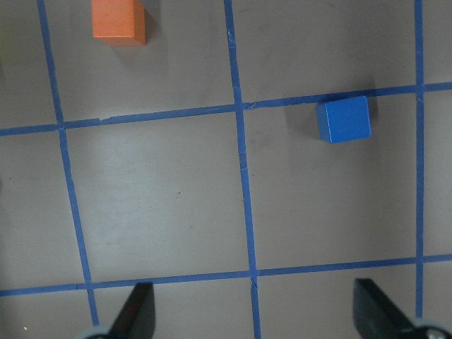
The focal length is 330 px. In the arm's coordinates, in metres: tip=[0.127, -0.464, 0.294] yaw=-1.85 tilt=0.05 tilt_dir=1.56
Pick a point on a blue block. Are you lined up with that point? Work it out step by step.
Blue block: at (342, 119)
Spot straight below the gripper: (246, 188)
Offset right in the image ≈ 0.114 m
Offset up in the image ≈ 0.091 m
Image right, in the arm's axes = (cos(yaw), sin(yaw)) = (cos(-1.85), sin(-1.85)) = (-0.276, -0.961)
Image up, in the arm's axes = (-sin(yaw), cos(yaw)) = (0.961, -0.276)
Move = offset right × image right + offset up × image up = 0.114 × (-0.276, -0.961) + 0.091 × (0.961, -0.276) = (0.056, -0.135) m
Goal = tip + move = (0.127, -0.464) + (0.056, -0.135) = (0.183, -0.599) m
Distance to move = √(0.056² + (-0.135)²) = 0.146 m
Lined up (within 0.02 m)? 0.146 ≥ 0.02, so no
